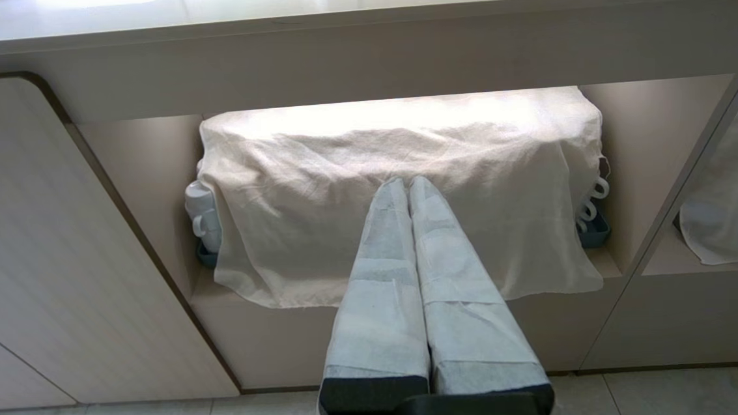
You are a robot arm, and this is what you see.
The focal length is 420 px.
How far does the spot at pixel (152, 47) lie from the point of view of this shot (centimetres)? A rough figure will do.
Close to 46 centimetres.
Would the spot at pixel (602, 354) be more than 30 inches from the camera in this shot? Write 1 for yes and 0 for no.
1
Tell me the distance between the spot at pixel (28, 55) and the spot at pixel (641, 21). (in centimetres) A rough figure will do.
About 66 centimetres, straight-line.
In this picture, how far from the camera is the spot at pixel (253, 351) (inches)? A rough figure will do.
I'd say 36 inches.
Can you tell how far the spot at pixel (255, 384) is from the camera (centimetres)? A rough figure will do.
It's roughly 102 centimetres from the lens.
